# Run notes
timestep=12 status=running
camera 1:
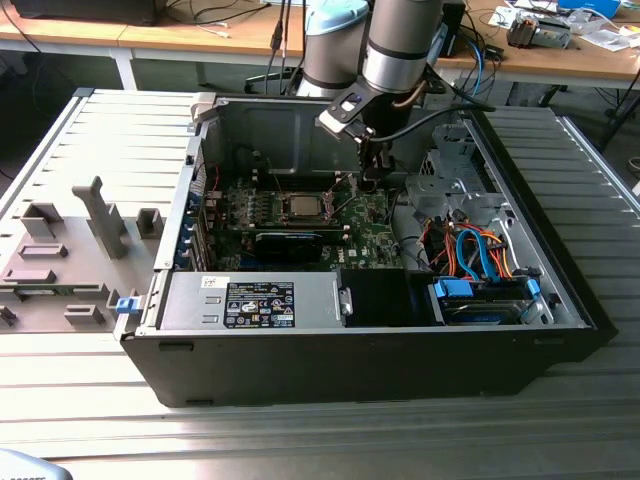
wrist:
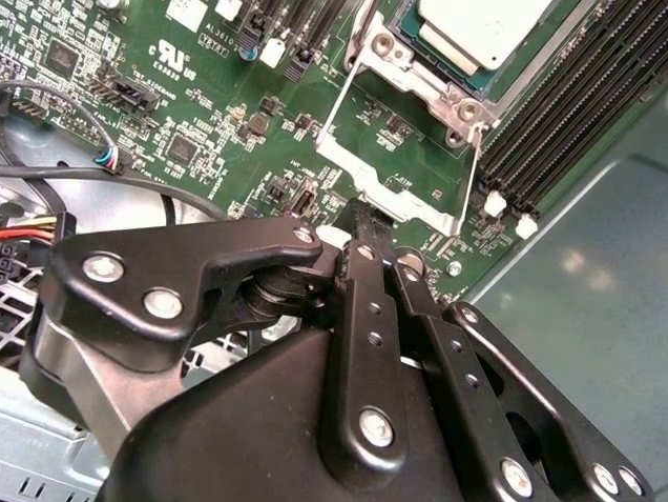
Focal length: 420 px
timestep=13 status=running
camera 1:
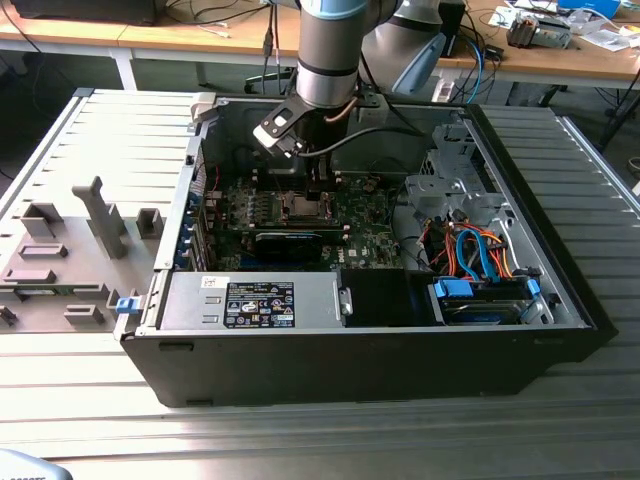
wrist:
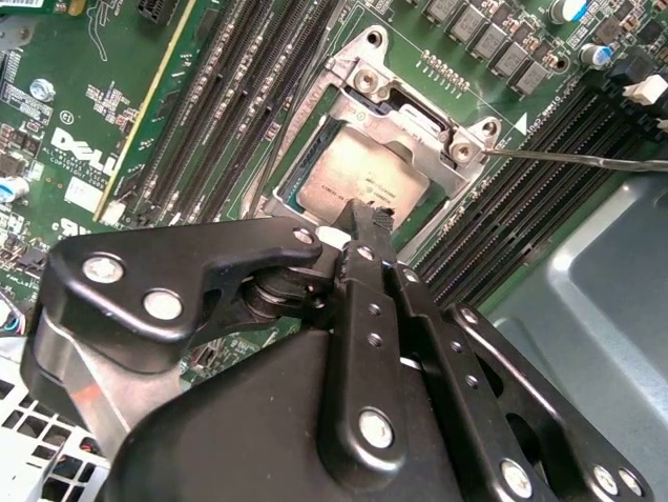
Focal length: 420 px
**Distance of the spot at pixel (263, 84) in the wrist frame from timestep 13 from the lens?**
Around 15.2 cm

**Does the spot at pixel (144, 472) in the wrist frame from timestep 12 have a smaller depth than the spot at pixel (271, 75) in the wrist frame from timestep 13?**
Yes

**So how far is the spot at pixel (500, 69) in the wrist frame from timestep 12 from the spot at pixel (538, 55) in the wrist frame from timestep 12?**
Around 1.6 cm

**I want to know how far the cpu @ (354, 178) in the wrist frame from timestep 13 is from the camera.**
Around 16.3 cm

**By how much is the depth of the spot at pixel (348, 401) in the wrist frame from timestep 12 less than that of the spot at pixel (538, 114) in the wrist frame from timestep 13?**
9.5 cm

